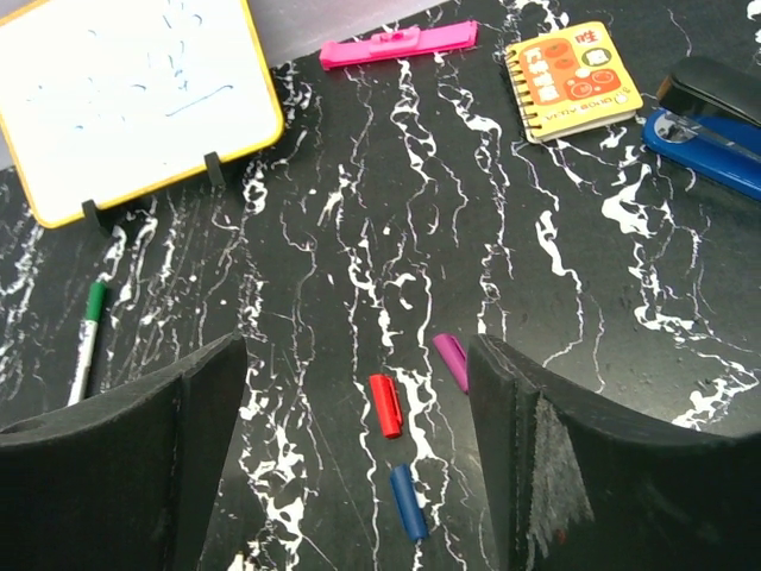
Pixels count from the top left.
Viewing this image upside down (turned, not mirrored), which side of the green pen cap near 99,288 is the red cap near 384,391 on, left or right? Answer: left
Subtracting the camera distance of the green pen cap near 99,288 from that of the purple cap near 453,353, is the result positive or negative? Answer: negative
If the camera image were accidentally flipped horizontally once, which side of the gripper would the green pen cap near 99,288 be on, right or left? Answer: right
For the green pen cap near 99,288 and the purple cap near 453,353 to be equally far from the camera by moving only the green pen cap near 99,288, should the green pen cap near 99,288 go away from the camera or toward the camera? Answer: toward the camera
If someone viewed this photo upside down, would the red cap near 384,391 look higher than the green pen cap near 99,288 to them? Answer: yes
